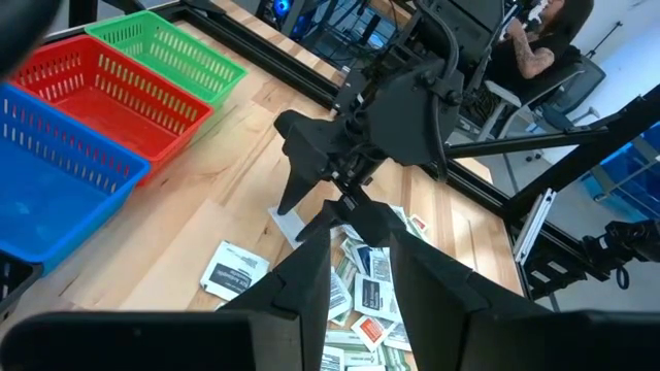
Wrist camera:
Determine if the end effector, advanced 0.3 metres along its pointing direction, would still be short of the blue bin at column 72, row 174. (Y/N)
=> N.
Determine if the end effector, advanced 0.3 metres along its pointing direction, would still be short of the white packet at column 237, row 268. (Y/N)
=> N.
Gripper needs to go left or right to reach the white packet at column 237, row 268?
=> Left.
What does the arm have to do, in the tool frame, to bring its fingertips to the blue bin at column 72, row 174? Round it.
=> 0.25 metres left, 0.04 metres down, 0.19 metres forward.
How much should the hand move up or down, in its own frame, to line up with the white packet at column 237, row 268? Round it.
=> 0.13 metres down.
